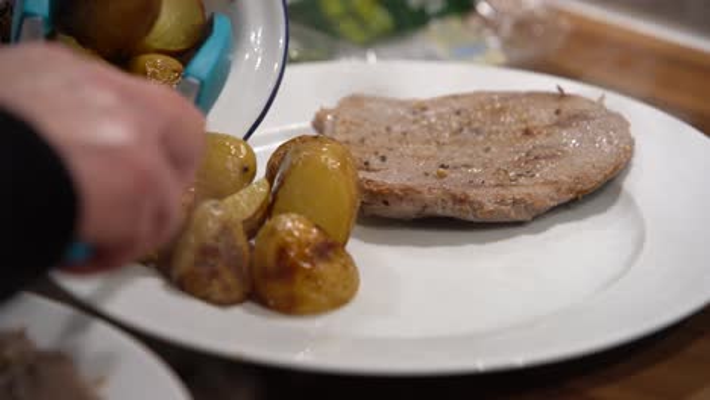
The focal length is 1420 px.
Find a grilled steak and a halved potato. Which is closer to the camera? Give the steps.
Grilled steak: at (480, 153), depth ≈ 71.4 cm
Halved potato: at (319, 185), depth ≈ 61.8 cm
Depths: 61.8 < 71.4
Closer to the camera: halved potato
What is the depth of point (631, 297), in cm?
60.7
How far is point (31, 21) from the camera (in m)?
0.627
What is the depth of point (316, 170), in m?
0.620
